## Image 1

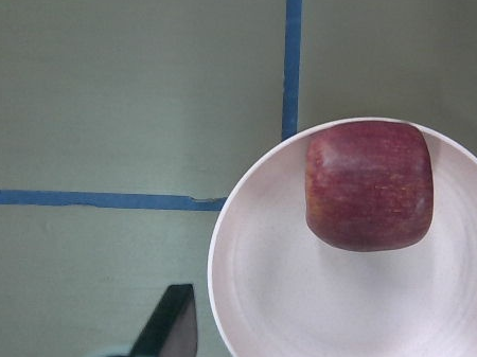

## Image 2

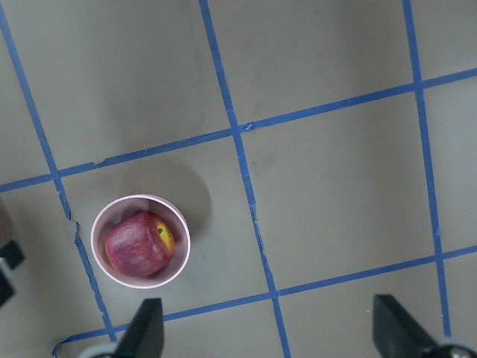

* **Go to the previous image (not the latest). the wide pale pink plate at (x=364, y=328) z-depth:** 33.5 centimeters
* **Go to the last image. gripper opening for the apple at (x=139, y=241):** 8.0 centimeters
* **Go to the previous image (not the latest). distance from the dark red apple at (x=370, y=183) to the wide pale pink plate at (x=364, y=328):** 13.5 centimeters
